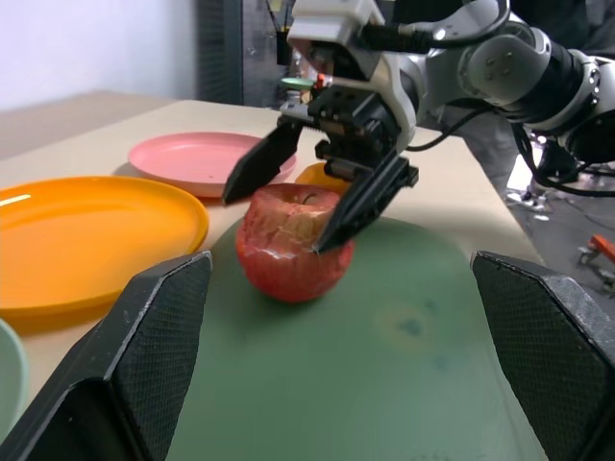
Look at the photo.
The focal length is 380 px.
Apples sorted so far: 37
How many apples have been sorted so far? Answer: So far, 37 apples have been sorted.
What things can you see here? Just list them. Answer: Apple, robot arm, grippers, plates, table, cables.
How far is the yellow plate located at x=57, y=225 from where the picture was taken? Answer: 31.7 centimetres
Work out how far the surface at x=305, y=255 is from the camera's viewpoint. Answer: 22.3 centimetres
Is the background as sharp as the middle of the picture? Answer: No, the background looks softer and a bit blurry.
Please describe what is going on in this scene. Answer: A robot arm with a dark two-fingered gripper is reaching down around a red apple on a table. The apple is over a round green surface, with orange and pink plates nearby. The dark fingers of the gripper carrying the camera show at the left and right edges.
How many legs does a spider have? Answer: A spider has eight legs.
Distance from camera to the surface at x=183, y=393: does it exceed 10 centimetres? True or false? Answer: False
